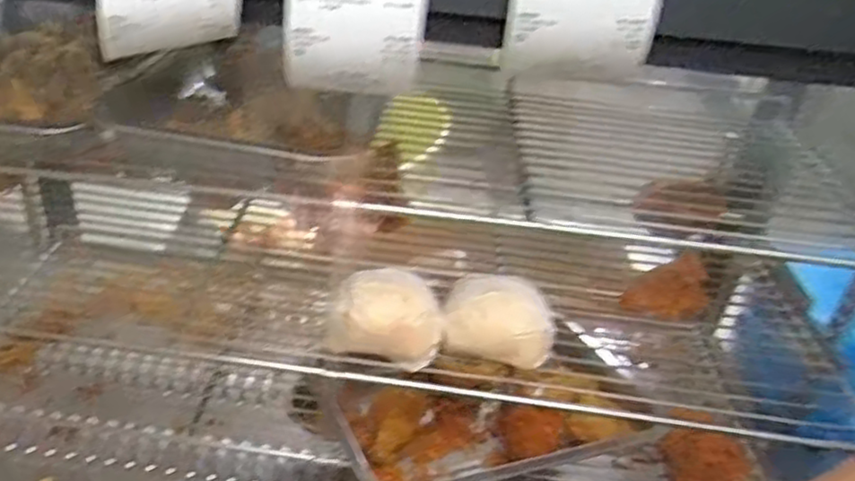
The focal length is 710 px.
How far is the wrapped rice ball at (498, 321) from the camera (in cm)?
55.6
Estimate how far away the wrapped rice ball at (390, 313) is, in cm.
55.6
